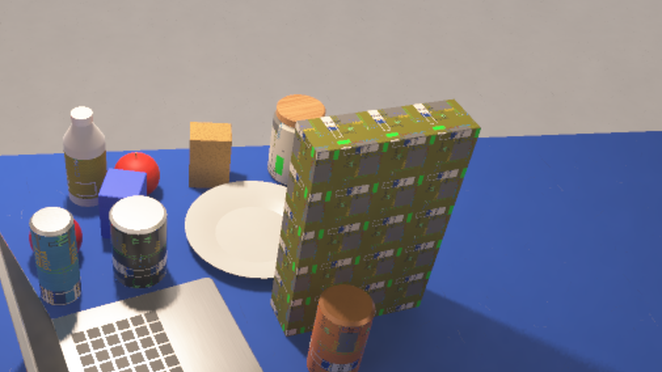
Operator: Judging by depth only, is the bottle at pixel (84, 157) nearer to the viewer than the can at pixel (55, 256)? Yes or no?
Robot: No
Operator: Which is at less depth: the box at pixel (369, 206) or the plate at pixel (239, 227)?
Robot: box
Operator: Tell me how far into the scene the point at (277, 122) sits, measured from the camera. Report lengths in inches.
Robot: 45.7
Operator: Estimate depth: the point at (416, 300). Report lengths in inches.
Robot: 41.0
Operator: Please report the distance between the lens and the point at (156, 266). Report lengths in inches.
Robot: 38.8
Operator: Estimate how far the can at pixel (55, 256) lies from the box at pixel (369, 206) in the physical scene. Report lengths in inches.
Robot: 15.2
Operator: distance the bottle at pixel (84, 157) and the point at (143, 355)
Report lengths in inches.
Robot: 12.4
